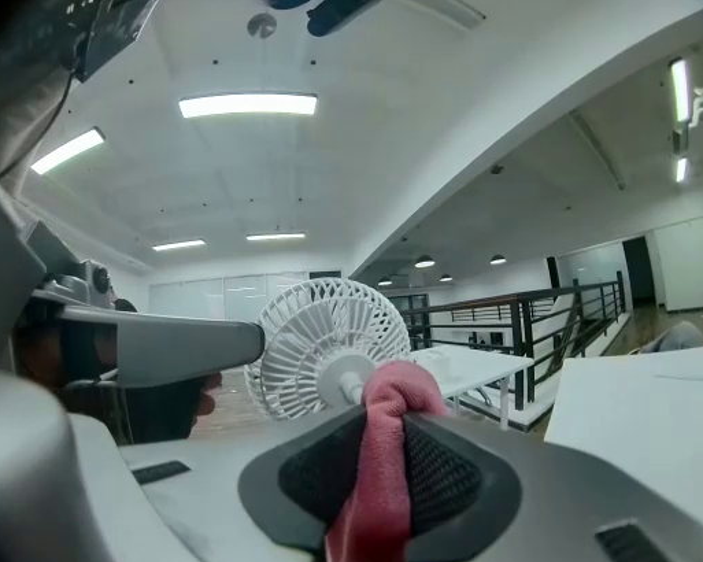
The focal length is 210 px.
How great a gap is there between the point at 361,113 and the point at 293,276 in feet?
12.839

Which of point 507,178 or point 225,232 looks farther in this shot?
point 225,232

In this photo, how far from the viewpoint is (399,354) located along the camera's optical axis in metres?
0.166

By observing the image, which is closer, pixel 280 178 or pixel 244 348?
pixel 244 348

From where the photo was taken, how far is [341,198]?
4.499 metres

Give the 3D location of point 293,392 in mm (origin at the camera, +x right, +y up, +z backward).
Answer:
(-47, -84, -145)

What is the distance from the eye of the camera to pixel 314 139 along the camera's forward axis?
9.378 feet

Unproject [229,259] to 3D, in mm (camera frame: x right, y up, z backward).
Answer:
(-3070, 568, -4950)

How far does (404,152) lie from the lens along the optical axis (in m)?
2.432

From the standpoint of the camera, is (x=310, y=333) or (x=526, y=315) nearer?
(x=310, y=333)

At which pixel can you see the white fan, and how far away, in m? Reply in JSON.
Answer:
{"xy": [329, 339], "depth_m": 0.151}

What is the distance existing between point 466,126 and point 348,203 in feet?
11.591

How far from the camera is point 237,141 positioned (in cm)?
267.6

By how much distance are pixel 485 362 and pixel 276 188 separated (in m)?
4.466

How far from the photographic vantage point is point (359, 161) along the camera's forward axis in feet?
11.091

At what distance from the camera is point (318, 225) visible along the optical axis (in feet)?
18.107

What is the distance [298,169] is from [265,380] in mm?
4059

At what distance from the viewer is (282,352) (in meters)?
0.149
